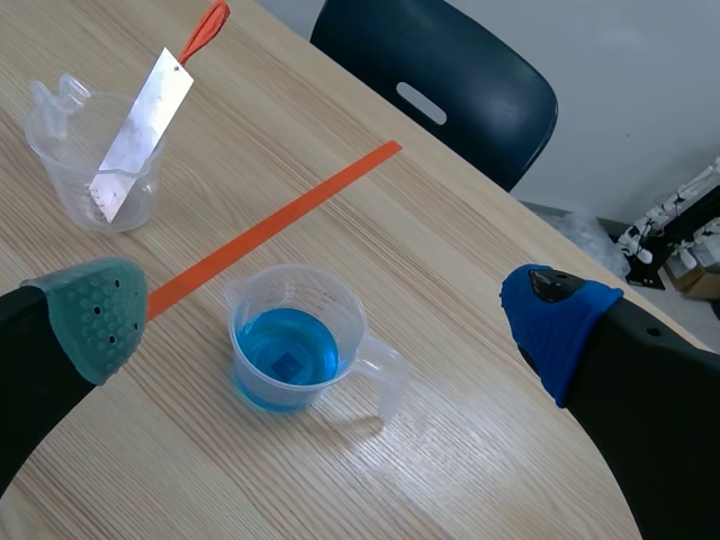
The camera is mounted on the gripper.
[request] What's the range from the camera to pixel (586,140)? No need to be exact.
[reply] 139 centimeters
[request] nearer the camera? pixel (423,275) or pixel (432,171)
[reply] Pixel (423,275)
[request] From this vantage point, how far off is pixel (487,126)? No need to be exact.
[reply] 69 centimeters
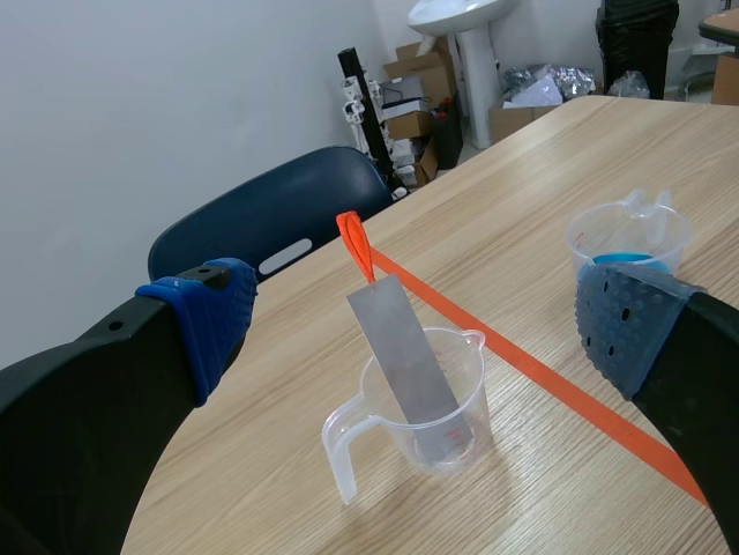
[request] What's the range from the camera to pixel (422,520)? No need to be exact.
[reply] 33 centimeters
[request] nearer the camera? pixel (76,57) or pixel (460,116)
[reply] Pixel (76,57)
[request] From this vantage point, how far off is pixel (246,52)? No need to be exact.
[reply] 143 centimeters
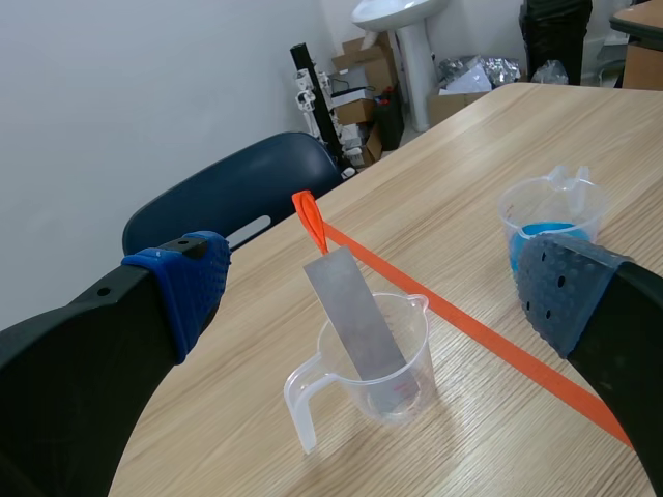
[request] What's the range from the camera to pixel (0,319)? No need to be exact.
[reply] 87 centimeters
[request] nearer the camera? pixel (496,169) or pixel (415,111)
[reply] Pixel (496,169)
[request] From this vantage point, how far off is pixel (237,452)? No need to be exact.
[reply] 38 centimeters
